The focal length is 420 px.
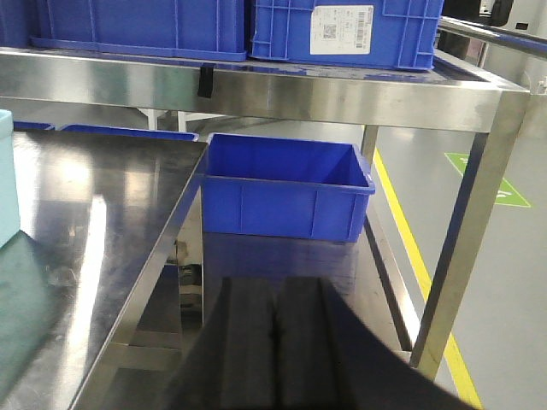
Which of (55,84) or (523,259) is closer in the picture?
(55,84)

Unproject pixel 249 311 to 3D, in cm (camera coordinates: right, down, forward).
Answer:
(-0.5, 2.8, 9.6)

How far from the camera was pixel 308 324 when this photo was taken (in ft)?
0.30

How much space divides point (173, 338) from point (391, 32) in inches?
25.90

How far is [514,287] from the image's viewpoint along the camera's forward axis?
1548mm

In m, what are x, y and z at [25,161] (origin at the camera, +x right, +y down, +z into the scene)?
(-0.286, -0.033, 0.492)

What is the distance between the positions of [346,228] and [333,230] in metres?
0.03

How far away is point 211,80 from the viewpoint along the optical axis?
53.5 cm

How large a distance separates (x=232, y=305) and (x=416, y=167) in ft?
8.19

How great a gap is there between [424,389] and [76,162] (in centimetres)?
50.4

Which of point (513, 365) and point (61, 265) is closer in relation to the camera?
point (61, 265)

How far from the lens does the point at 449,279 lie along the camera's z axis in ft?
2.15

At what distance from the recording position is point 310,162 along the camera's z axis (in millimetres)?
1334

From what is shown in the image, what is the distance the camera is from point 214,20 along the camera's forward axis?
68.0cm

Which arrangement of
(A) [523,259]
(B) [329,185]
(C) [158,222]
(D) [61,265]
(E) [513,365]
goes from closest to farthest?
(D) [61,265] < (C) [158,222] < (B) [329,185] < (E) [513,365] < (A) [523,259]

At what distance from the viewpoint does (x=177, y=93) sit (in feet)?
1.79

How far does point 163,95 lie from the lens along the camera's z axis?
54.7 cm

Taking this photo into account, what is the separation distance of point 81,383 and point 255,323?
0.638 feet

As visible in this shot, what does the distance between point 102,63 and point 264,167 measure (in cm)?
83.8

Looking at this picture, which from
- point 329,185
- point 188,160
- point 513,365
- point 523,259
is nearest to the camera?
point 188,160

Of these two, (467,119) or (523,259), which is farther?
(523,259)

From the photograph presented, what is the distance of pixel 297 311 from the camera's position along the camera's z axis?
9.7 cm

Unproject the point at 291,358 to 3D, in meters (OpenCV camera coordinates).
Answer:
(0.004, 0.033, 0.083)
